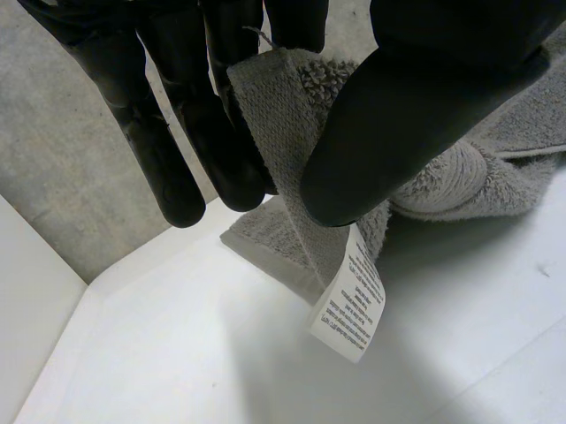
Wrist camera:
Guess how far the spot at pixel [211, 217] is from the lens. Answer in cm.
Depth: 55.2 cm.
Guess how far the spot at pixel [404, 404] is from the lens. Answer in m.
The camera is 0.153 m from the spot at pixel [404, 404].
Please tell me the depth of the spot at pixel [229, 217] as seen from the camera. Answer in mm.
Its depth is about 506 mm.
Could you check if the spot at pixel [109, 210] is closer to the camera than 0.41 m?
Nope
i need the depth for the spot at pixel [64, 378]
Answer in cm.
Somewhere near 35.1 cm.
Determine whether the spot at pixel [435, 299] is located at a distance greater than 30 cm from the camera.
Nope
